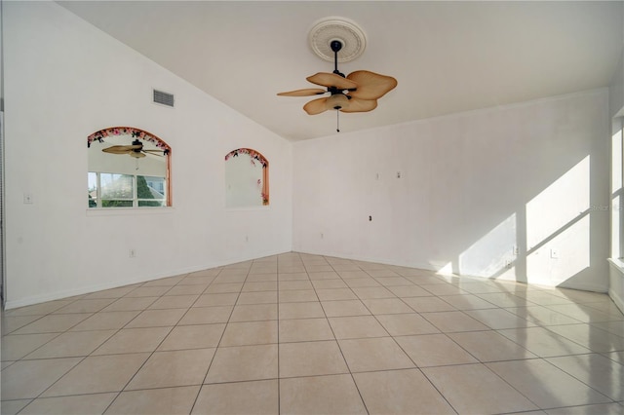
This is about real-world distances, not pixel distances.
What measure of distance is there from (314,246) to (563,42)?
4.83 m

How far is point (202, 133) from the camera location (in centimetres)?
446

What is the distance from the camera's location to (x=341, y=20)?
8.25 feet

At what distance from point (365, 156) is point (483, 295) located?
3046 mm

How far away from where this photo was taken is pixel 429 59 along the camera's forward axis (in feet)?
9.83

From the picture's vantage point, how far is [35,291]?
117 inches

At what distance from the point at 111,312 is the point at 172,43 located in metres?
3.38

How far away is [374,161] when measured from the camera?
4.98 m

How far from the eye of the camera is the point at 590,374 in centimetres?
176

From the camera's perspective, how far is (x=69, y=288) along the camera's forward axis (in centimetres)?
319

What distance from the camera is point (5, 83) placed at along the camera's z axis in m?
2.81

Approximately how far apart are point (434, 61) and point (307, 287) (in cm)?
326

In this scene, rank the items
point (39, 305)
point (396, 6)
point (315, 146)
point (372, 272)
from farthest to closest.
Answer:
1. point (315, 146)
2. point (372, 272)
3. point (39, 305)
4. point (396, 6)

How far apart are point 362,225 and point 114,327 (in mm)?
4060

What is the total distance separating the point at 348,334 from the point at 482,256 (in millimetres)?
2899

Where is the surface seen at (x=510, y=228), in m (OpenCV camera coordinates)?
(2.92, 0.31, 3.77)

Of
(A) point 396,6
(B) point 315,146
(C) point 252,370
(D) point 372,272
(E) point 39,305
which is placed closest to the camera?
(C) point 252,370

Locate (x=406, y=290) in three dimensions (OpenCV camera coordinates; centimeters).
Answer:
(126, 112, 342)

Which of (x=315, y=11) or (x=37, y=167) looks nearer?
(x=315, y=11)

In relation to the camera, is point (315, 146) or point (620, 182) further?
point (315, 146)

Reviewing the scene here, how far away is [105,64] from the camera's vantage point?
344 cm

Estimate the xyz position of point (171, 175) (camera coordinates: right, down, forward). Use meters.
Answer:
(-2.25, -0.51, 4.07)

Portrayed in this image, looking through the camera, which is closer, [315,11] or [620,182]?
[315,11]
